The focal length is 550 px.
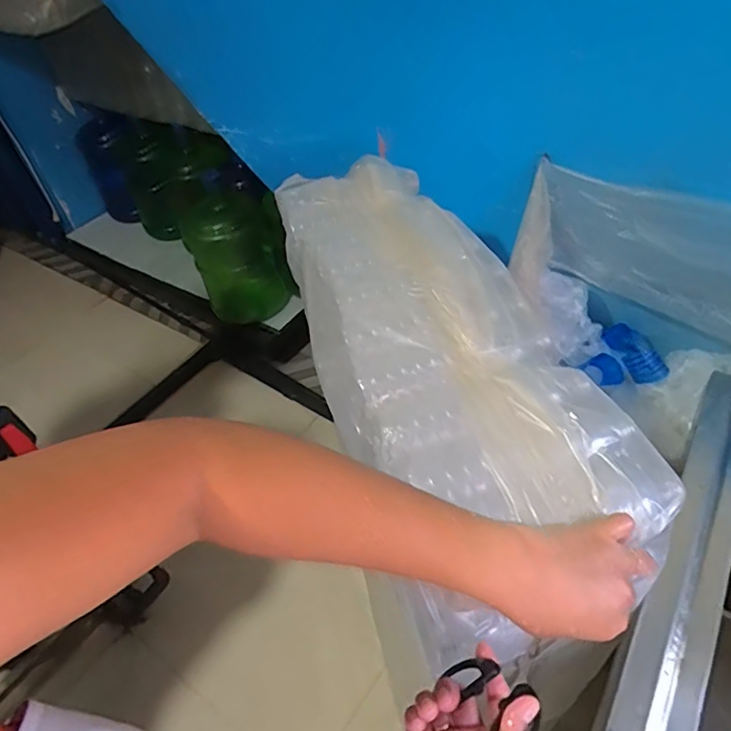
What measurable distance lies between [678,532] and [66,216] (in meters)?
2.683

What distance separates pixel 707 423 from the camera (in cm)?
63.4

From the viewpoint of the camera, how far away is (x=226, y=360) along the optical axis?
196.5 cm

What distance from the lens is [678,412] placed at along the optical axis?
0.822 meters

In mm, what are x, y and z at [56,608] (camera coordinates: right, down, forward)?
(-138, 108, 245)

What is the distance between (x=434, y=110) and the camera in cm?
107.2

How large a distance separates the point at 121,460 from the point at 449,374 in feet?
1.012

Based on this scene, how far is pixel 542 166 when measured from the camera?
0.822 meters

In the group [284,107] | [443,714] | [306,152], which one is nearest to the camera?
[443,714]

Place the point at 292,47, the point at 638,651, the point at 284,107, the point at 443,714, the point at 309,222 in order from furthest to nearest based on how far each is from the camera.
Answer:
the point at 284,107 > the point at 292,47 > the point at 309,222 > the point at 638,651 > the point at 443,714

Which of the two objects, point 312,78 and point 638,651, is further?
point 312,78

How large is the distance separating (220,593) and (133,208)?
70.17 inches

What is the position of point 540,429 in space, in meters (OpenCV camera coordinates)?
(0.145, 0.053, 0.458)

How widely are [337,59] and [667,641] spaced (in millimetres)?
1066

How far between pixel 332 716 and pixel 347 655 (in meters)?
0.135

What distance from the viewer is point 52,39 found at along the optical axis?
6.040ft

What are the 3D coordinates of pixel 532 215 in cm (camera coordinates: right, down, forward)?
(24.8, -22.4, 81.9)

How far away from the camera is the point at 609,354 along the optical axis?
0.884m

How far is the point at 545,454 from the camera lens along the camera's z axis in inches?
17.48

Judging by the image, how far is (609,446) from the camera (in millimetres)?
453

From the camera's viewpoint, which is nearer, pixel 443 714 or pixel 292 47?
pixel 443 714

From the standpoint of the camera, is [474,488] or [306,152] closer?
[474,488]

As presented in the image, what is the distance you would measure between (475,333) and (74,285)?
254.9cm
